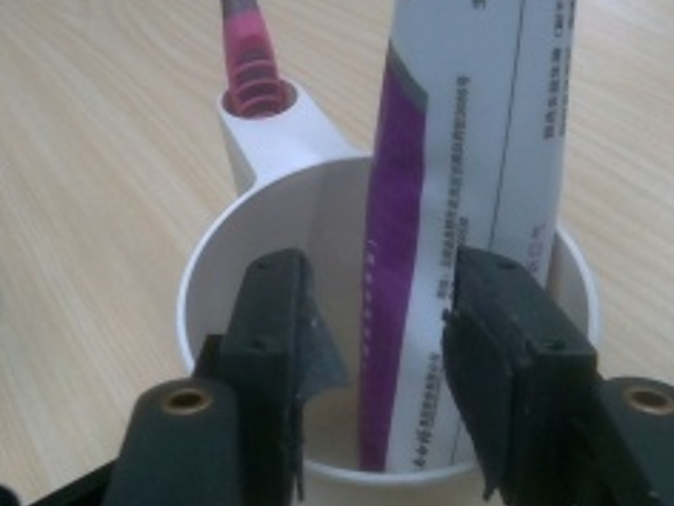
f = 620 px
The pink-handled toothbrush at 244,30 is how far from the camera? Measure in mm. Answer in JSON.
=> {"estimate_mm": 140}
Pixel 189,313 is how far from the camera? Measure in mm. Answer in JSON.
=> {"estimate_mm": 99}
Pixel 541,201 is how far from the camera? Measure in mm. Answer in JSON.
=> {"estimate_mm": 109}
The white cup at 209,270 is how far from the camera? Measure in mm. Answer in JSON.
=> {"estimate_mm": 109}
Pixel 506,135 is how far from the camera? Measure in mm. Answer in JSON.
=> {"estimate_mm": 108}
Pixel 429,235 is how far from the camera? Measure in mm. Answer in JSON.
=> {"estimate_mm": 105}
